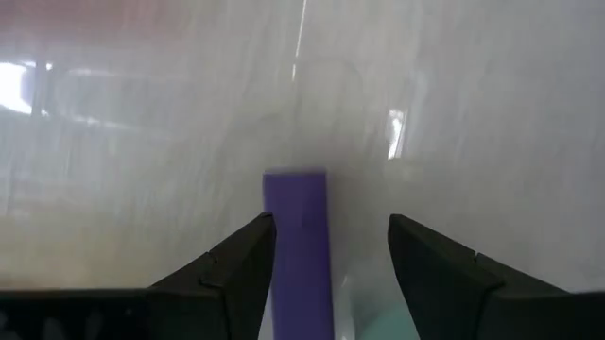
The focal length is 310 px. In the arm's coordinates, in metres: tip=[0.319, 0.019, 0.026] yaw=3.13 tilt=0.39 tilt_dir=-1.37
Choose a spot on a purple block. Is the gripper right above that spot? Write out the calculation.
Purple block: at (298, 246)
Spot straight below the gripper: (333, 222)
Offset right in the picture ≈ -0.013 m
Offset up in the picture ≈ -0.008 m
Picture right, in the arm's axes = (cos(yaw), sin(yaw)) = (cos(3.13), sin(3.13)) = (-1.000, 0.012)
Picture up, in the arm's axes = (-sin(yaw), cos(yaw)) = (-0.012, -1.000)
Move = offset right × picture right + offset up × picture up = -0.013 × (-1.000, 0.012) + (-0.008) × (-0.012, -1.000) = (0.013, 0.008) m
New position = tip + move = (0.319, 0.019) + (0.013, 0.008) = (0.332, 0.027) m
Length of the move = √(0.013² + 0.008²) = 0.015 m
Lined up (within 0.02 m)? 0.015 < 0.02, so yes
